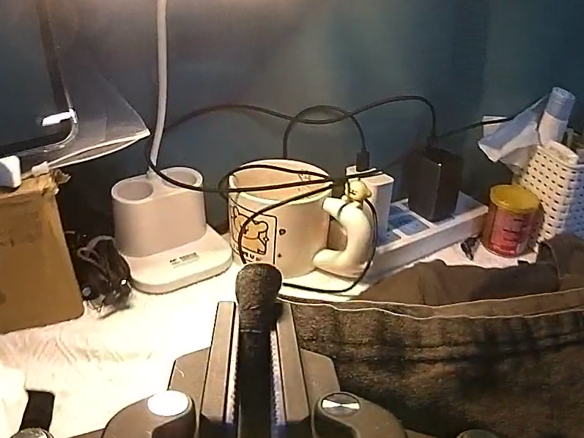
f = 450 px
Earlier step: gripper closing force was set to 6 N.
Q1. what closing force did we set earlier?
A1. The closing force was set to 6 N.

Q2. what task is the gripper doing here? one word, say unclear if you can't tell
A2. Unclear

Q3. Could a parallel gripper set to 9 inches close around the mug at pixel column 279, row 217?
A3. yes

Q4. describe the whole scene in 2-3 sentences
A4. A cluttered white surface sits against a dark blue-green wall, with a cartoon-print mug in the middle and black cables looped over it. A white lamp base and a brown box are on the left, and a power strip, a small container and a woven basket are on the right. The gripper comes in from the bottom, with dark brown fabric lying beside it.

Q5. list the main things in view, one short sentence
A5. There's a mug, a white lamp base with a cup-like holder, black cables, a power strip with adapters, a red and yellow container, a white woven basket, a cardboard-brown box and some dark fabric.

